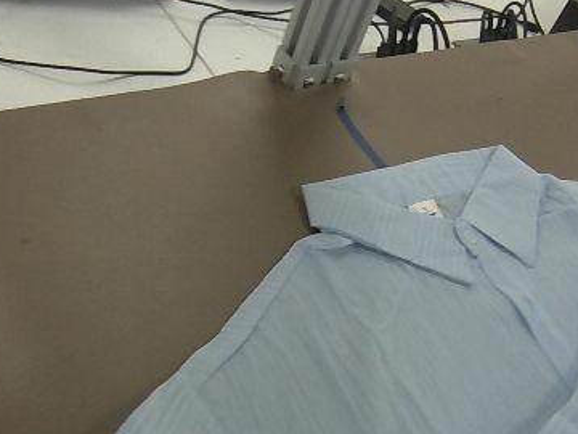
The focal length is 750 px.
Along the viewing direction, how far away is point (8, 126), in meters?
Roughly 0.507 meters
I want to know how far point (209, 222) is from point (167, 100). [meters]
Roughly 0.124 meters
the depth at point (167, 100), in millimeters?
Roughly 571 millimeters
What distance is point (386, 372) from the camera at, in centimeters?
Roughly 44.7 centimeters
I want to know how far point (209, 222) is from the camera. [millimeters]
Roughly 496 millimeters
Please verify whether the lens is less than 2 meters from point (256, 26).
Yes
